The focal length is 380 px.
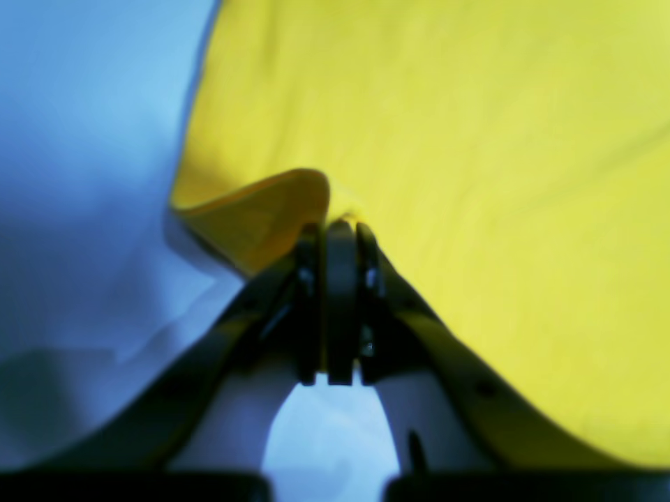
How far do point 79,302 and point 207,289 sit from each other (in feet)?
0.17

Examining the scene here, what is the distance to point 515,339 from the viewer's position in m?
0.20

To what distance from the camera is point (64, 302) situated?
155 mm

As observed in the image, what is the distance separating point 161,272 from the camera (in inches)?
6.36

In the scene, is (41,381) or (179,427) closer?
(179,427)

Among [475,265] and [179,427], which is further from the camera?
[475,265]

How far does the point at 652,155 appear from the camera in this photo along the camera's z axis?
223 millimetres

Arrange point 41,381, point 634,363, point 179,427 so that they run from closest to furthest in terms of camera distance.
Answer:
point 179,427
point 41,381
point 634,363

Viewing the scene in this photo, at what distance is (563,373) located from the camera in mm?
202

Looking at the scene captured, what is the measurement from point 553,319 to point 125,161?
9.06 inches

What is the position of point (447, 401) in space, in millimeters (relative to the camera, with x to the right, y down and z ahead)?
(18, 25, 62)

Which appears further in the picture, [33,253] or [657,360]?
[657,360]

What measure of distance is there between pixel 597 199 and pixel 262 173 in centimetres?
19.0

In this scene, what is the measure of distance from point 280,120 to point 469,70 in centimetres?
10.5

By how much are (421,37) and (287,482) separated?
0.731ft

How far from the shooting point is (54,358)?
0.15 metres

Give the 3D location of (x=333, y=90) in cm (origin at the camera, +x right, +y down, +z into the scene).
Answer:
(-0.1, -7.9, 18.8)

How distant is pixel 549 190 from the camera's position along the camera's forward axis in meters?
0.21

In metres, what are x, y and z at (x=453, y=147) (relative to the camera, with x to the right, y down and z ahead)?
(0.062, -0.054, 0.199)

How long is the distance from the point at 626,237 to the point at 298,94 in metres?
0.20

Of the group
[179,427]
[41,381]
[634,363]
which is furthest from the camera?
[634,363]

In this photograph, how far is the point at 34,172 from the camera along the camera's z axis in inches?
6.14

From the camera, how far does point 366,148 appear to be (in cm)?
18.9
